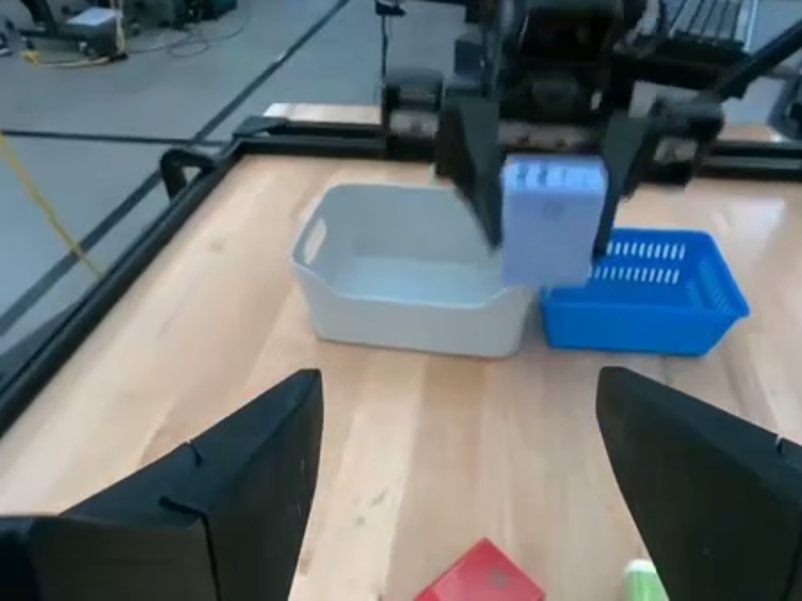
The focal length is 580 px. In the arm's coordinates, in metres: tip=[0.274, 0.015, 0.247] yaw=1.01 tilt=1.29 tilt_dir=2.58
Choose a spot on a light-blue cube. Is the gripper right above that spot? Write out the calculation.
Light-blue cube: pixel (555, 184)
Where the gripper would land: below the image
Offset right in the image ≈ 0.057 m
Offset up in the image ≈ 0.160 m
Image right, in the arm's axes = (cos(yaw), sin(yaw)) = (cos(1.01), sin(1.01)) = (0.532, 0.847)
Image up, in the arm's axes = (-sin(yaw), cos(yaw)) = (-0.847, 0.532)
Move = offset right × image right + offset up × image up = 0.057 × (0.532, 0.847) + 0.160 × (-0.847, 0.532) = (-0.105, 0.133) m
Target = tip + move = (0.274, 0.015) + (-0.105, 0.133) = (0.169, 0.148) m
Distance to move = √((-0.105)² + 0.133²) = 0.169 m
Lined up (within 0.02 m)? 0.169 ≥ 0.02, so no
